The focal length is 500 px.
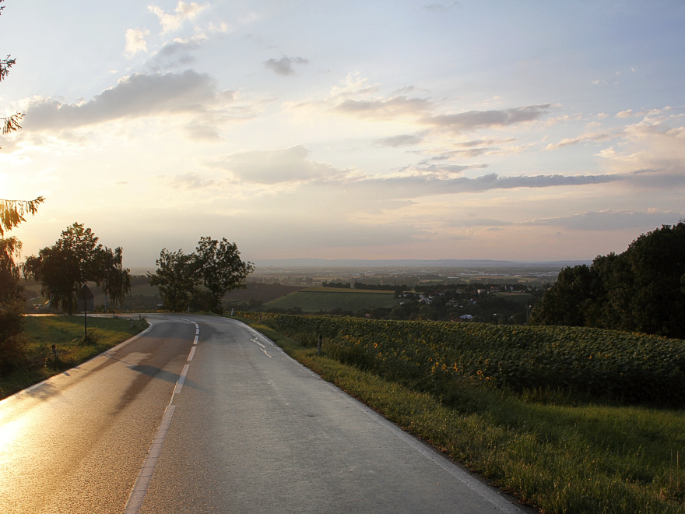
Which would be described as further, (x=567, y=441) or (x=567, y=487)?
(x=567, y=441)

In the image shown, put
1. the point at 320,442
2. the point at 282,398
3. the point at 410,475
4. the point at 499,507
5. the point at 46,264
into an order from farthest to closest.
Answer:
the point at 46,264, the point at 282,398, the point at 320,442, the point at 410,475, the point at 499,507

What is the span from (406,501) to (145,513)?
2273mm

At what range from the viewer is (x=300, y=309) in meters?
65.0

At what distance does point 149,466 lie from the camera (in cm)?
553

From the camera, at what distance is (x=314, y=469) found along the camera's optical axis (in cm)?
534

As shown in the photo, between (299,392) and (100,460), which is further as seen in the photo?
(299,392)

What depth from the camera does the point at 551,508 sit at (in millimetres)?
4236

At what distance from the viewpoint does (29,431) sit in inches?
287

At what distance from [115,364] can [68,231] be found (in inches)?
1602

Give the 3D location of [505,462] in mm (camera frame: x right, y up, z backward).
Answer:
(1721, -2164, -5240)

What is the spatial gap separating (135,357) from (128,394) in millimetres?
7624

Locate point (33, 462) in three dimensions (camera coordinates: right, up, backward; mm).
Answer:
(-3601, -2398, -5805)

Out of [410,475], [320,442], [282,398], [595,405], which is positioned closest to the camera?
[410,475]

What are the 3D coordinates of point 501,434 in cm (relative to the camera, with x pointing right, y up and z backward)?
(206, -230, -642)

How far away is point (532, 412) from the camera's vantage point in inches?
409

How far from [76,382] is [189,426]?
241 inches

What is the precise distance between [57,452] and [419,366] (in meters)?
8.60

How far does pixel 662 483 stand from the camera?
514cm

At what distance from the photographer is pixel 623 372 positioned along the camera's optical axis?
16.2m

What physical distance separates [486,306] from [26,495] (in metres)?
64.1

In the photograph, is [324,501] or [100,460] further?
[100,460]

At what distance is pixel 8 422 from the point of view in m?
7.96
